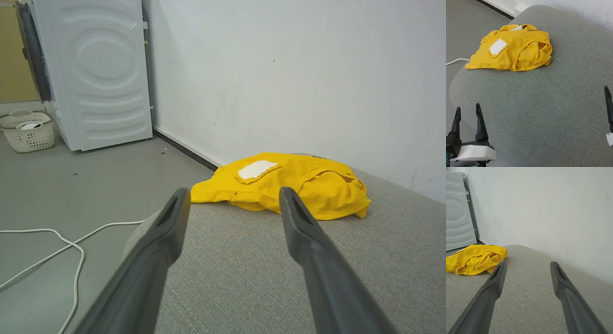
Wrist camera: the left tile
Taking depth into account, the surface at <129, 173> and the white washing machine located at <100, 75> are 52.4 centimetres apart.
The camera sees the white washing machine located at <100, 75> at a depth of 120.2 centimetres.
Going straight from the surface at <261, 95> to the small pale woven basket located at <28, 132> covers 126.5 centimetres.
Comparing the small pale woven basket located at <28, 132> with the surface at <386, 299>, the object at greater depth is the small pale woven basket located at <28, 132>.
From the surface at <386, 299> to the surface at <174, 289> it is 23.1 centimetres.
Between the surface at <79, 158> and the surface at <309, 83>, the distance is 128.2 centimetres.
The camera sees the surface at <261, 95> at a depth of 85.2 centimetres.
